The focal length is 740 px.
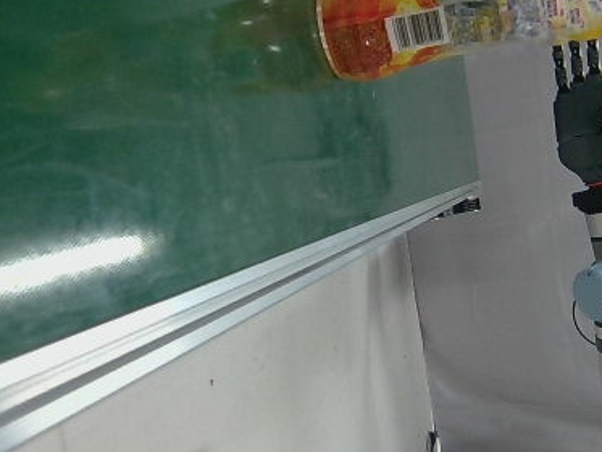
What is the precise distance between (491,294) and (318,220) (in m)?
1.24

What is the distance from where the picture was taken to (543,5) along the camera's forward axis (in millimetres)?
419

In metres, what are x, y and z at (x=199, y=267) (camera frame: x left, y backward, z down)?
(0.034, -0.258, 0.014)

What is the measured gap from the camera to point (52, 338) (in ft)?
0.61

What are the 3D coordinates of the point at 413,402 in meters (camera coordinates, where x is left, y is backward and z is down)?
(-0.224, -1.473, 0.349)

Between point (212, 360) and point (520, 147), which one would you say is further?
point (520, 147)

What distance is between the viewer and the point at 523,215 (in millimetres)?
1515

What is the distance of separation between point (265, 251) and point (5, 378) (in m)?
0.15

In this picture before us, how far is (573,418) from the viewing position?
1.51 metres

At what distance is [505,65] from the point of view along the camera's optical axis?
1.51m

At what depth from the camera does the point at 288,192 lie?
0.35 meters

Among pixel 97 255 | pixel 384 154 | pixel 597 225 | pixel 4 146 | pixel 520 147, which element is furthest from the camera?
pixel 520 147

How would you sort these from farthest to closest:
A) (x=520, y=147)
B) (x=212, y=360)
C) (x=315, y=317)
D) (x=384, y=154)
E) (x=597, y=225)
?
1. (x=520, y=147)
2. (x=597, y=225)
3. (x=315, y=317)
4. (x=212, y=360)
5. (x=384, y=154)

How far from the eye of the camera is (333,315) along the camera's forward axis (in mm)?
1045

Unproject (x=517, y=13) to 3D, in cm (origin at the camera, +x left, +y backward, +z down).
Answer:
(-12.6, -42.3, -12.4)

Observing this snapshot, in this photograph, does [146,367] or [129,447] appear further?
[129,447]

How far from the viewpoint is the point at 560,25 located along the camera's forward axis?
427 millimetres

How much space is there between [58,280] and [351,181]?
284 millimetres

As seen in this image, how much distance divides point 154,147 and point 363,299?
993 millimetres

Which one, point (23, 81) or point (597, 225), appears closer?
point (23, 81)

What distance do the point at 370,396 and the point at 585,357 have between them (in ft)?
1.88

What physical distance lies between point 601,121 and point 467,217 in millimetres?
470

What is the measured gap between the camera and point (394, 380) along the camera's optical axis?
4.381 ft
